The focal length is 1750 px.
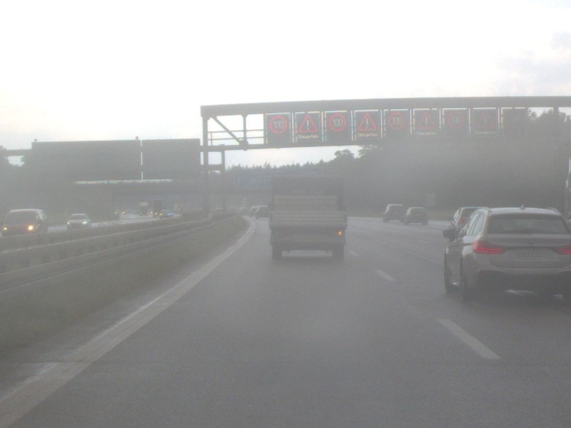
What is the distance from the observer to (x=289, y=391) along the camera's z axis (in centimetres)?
1453

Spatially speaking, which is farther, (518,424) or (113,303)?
(113,303)

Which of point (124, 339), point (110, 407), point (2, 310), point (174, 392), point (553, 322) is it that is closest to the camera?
point (110, 407)

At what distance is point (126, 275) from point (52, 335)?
40.2ft

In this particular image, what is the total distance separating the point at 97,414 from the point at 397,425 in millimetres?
2302

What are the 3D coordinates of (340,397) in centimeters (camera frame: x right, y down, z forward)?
(45, 149, 1426)

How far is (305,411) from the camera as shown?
42.3 feet

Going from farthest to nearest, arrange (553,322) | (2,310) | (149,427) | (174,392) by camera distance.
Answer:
(553,322) > (2,310) > (174,392) > (149,427)

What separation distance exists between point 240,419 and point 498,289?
12.8m

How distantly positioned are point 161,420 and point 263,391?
2024mm

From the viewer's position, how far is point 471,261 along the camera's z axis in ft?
80.8

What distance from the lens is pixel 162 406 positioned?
43.3 ft

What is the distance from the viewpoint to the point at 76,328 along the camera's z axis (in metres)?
21.1

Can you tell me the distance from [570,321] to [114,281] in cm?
834

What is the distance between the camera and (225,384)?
15241 millimetres

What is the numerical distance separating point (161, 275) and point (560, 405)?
71.9ft

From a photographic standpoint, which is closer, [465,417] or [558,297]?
[465,417]

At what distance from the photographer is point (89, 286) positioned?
28.3m

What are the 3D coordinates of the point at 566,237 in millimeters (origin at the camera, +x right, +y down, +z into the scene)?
(3952, 332, 24540)

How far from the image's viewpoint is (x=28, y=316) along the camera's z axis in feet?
63.6

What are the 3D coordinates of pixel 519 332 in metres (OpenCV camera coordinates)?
(3.27, 1.66, 24.47)

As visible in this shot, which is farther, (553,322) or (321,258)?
(321,258)

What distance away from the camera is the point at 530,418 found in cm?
1253
